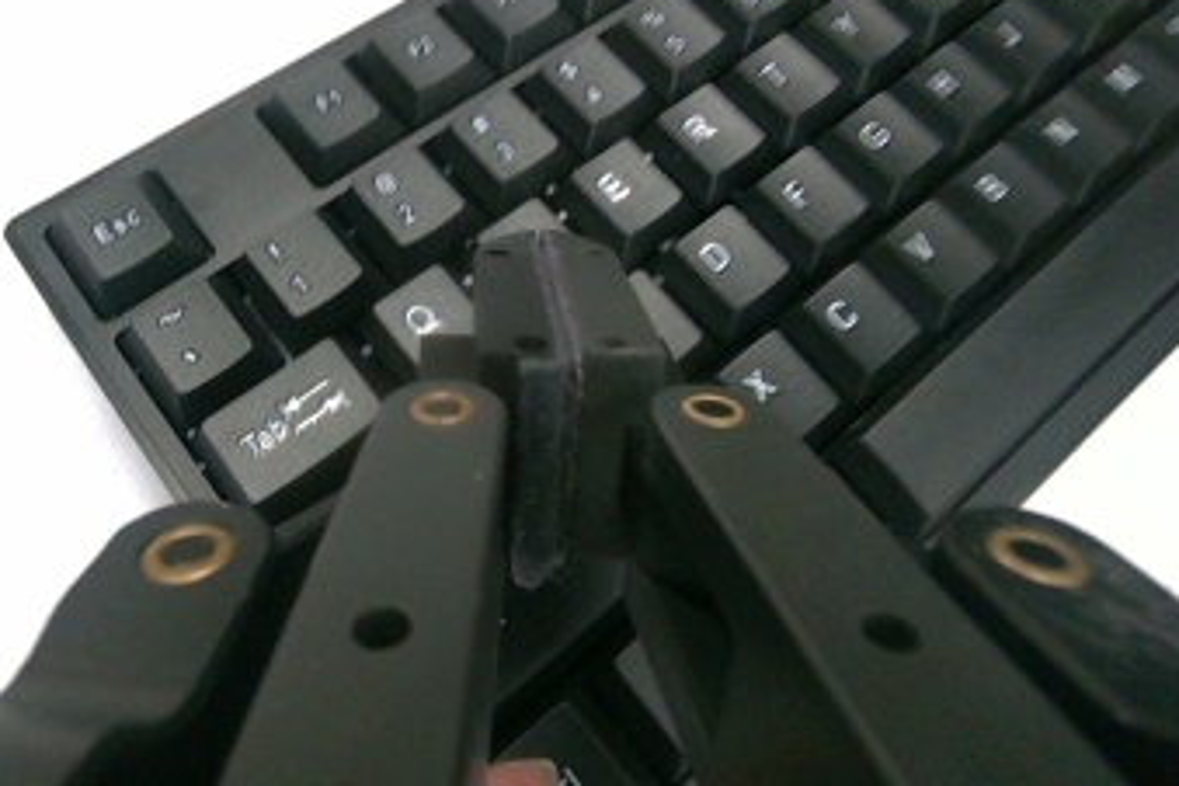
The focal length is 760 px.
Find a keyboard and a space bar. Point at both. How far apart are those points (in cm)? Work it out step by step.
Keyboard: at (874, 147), depth ~ 12.3 cm
Space bar: at (916, 460), depth ~ 10.6 cm
Gap across the image ~ 4.9 cm
Depth gap = 12.3 - 10.6 = 1.7 cm
Straight-line distance = sqrt(gap across the image**2 + depth gap**2) = sqrt(4.9**2 + 1.7**2) = 5.2 cm
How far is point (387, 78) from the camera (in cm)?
12.5
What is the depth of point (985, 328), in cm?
11.5
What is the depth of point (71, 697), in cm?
5.0
